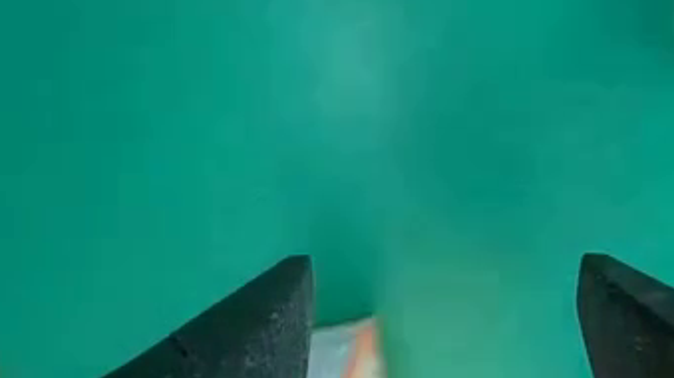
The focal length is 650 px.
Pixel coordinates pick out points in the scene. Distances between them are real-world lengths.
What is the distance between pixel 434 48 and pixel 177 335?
0.753 ft

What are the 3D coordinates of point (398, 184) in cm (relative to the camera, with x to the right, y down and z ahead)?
(2.8, -0.2, 29.0)

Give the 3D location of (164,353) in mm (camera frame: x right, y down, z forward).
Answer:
(-19, 18, 74)

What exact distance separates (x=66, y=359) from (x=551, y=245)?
232 millimetres

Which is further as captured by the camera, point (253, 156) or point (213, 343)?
point (253, 156)

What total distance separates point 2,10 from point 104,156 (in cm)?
8.3

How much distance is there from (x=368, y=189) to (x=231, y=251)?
6.9 centimetres

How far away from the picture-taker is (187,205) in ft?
1.003

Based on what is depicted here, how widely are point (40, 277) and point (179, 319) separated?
0.070 meters

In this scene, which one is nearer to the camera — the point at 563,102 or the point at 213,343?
the point at 213,343

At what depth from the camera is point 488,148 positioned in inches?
11.14

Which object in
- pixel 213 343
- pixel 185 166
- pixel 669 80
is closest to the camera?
pixel 213 343

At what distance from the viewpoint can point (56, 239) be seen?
0.317 m

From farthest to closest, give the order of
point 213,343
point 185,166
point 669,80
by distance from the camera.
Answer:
point 185,166 → point 669,80 → point 213,343

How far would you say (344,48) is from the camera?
0.291 m

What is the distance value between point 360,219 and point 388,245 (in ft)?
0.056

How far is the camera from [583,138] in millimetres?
276

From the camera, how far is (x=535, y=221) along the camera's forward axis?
0.922ft

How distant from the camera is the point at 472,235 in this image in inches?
11.25

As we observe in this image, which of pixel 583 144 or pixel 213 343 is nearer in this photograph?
pixel 213 343

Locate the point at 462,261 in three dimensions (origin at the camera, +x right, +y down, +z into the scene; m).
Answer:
(0.056, 0.032, 0.287)

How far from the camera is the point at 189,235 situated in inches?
12.06

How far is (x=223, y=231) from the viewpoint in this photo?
0.304m
